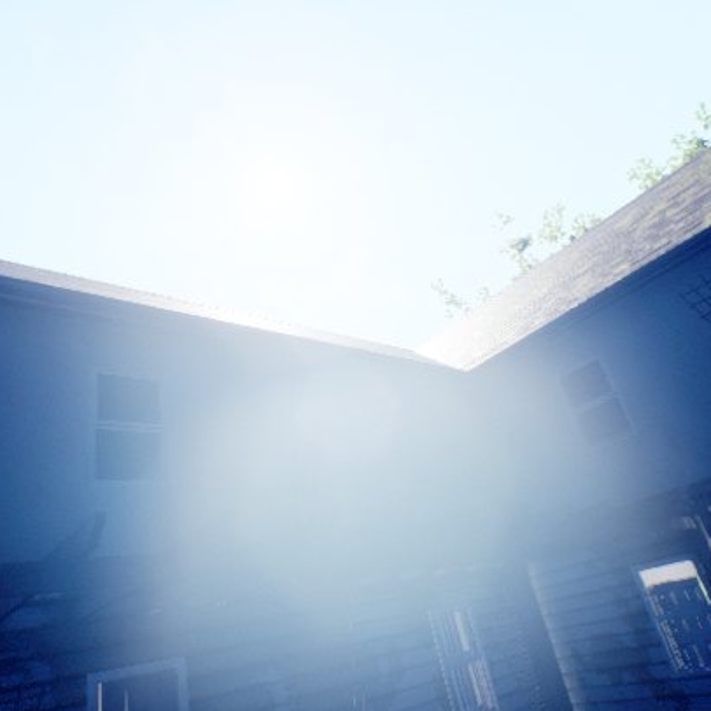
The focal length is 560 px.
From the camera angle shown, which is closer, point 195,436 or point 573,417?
point 195,436

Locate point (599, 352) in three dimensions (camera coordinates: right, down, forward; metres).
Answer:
(4.36, -0.03, 10.26)

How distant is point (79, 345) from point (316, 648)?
494 centimetres

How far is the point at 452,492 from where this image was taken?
10.4m

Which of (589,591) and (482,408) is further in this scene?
(482,408)

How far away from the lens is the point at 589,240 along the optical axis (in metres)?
15.1

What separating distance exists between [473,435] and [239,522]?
594cm

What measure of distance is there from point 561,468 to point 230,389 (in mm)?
6272

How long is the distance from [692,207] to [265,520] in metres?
9.43

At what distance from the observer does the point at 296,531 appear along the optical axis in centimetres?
418

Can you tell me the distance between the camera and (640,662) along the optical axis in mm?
8997

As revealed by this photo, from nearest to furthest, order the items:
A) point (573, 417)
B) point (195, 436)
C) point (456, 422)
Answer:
point (195, 436), point (573, 417), point (456, 422)

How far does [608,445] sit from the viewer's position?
988cm

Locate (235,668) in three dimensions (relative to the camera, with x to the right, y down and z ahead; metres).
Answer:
(-1.40, 3.63, 6.38)

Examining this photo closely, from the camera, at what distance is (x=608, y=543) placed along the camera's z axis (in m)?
9.64

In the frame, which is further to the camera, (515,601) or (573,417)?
(573,417)

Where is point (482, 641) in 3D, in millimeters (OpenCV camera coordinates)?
(2024, 4624, 9044)

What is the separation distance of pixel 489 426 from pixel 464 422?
0.54 meters

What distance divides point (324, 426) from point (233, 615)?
3.32 m

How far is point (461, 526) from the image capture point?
501 centimetres

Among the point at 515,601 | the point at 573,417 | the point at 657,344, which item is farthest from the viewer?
the point at 573,417

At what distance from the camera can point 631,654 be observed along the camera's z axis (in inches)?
358

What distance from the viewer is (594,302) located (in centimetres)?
1006
